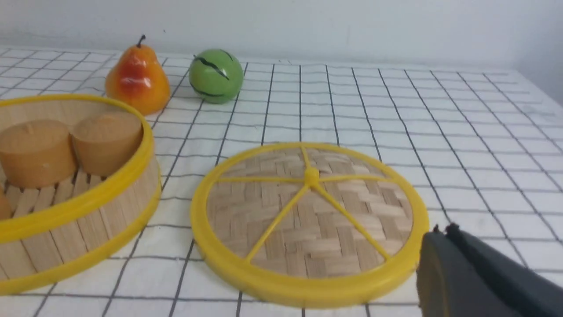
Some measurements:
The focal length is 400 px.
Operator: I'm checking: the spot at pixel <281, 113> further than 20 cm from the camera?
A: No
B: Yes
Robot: B
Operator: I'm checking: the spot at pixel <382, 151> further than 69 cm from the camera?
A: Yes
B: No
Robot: B
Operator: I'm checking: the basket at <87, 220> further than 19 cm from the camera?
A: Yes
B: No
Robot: A
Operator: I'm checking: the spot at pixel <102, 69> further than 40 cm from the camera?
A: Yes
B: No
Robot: A
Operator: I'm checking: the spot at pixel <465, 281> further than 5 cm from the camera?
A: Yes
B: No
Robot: A
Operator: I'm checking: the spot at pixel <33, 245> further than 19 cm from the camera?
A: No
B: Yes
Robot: B
